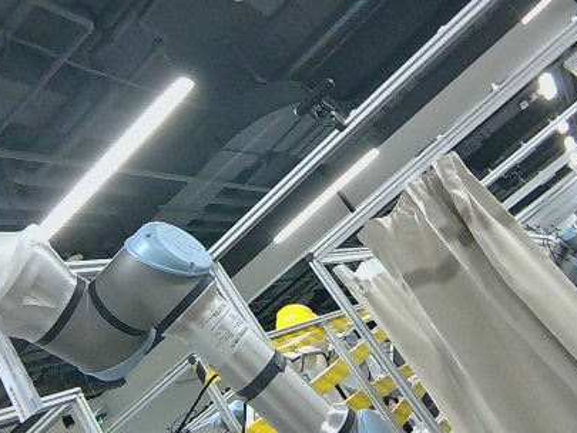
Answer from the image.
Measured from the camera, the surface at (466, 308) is 82 in away.
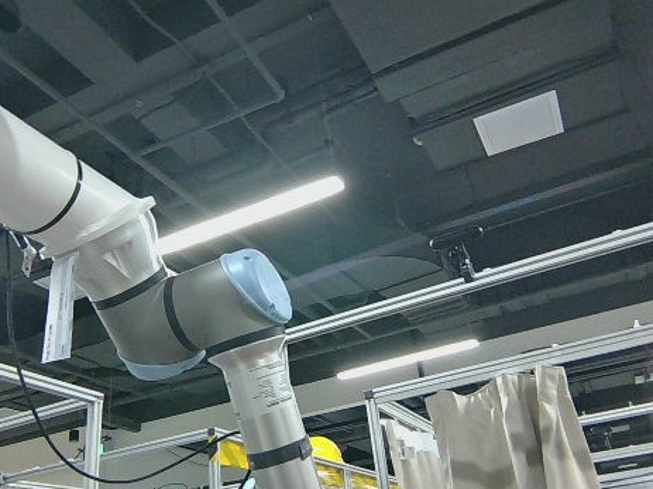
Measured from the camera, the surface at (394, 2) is 120 in away.
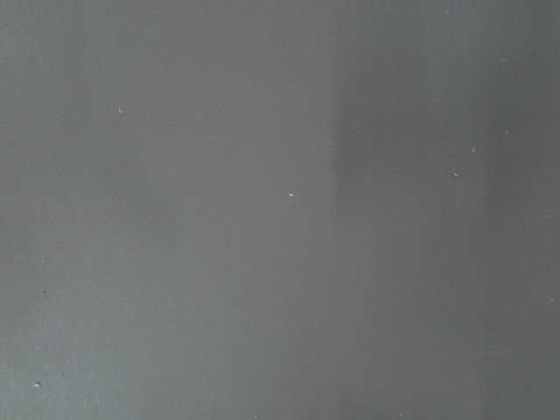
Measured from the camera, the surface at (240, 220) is 10 in away.
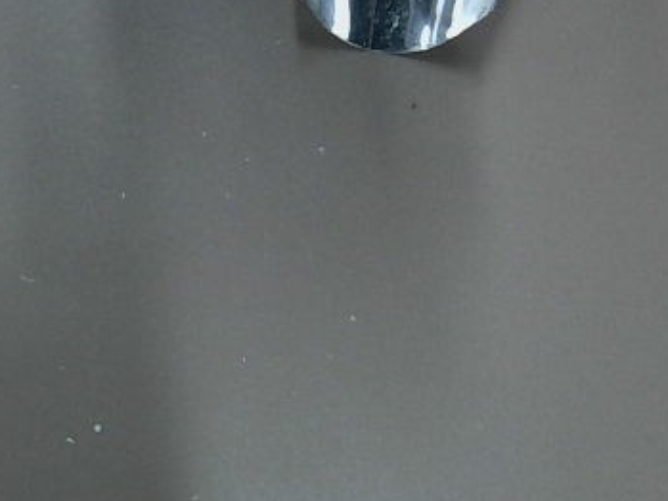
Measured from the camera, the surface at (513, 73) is 13 in away.
